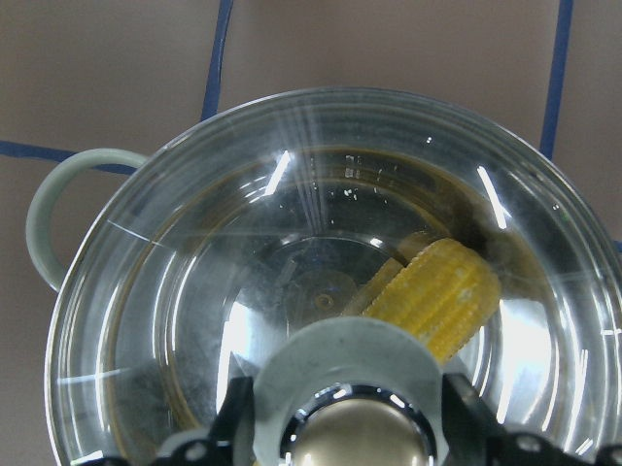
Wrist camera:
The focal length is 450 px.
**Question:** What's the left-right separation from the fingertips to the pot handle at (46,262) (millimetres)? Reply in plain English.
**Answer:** Measured sideways from the fingers, the position of the pot handle at (46,262) is 128 millimetres left.

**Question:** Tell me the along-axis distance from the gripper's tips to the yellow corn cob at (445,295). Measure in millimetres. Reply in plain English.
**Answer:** Measured along the approach axis, the fingertips are short of the yellow corn cob at (445,295) by 72 millimetres.

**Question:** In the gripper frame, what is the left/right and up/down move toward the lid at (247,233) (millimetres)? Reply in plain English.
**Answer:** To line the gripper up with the lid at (247,233) in its own frame, it should move 50 millimetres left and 46 millimetres up.

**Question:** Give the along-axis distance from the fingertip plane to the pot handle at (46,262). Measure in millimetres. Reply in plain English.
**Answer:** In the pointing direction, the distance still to close between the jaws and the pot handle at (46,262) is 40 millimetres.

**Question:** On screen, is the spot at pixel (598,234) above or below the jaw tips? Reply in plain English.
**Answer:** The spot at pixel (598,234) appears above the jaw tips in the photo.

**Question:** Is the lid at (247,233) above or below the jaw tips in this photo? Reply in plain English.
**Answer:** In the photo, the lid at (247,233) is above the jaw tips.

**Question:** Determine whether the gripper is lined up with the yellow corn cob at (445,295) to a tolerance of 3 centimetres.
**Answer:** No.

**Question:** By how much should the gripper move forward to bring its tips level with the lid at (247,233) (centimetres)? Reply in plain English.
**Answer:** Projected onto the approach axis, the distance from the fingertips to the lid at (247,233) comes to 10.7 centimetres.

